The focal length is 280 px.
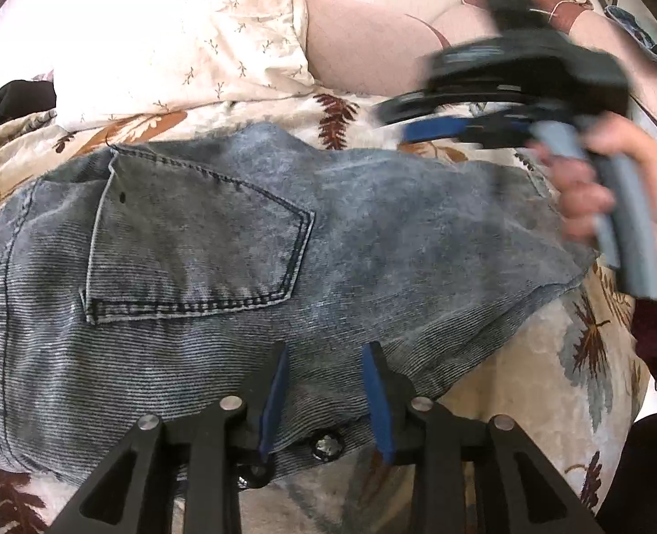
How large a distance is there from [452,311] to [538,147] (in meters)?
0.11

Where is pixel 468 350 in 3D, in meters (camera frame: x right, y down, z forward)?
(0.078, 0.046, 0.137)

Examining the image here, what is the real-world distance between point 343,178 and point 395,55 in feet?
1.43

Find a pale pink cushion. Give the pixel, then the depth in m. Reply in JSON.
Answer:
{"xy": [365, 42], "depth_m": 0.395}

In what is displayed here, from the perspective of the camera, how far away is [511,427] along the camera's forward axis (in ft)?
0.19

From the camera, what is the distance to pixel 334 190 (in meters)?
0.19

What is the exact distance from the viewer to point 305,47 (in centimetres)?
36.3

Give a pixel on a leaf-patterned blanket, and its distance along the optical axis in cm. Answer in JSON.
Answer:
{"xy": [557, 352], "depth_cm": 16.0}

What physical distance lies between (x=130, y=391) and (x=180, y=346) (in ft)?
0.09

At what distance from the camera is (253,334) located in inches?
4.49

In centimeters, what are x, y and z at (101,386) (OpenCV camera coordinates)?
(-7.6, 3.9, 6.5)

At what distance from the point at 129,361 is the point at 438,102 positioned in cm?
20.3

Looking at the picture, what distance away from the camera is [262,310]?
125 mm

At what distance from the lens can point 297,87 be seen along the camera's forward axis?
13.13 inches

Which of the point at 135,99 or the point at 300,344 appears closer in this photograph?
the point at 300,344

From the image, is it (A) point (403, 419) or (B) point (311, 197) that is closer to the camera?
(A) point (403, 419)

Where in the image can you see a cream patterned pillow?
(183, 33)

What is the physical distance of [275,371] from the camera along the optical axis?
9.1 cm

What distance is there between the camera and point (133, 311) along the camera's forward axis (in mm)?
85

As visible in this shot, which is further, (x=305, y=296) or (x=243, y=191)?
(x=243, y=191)
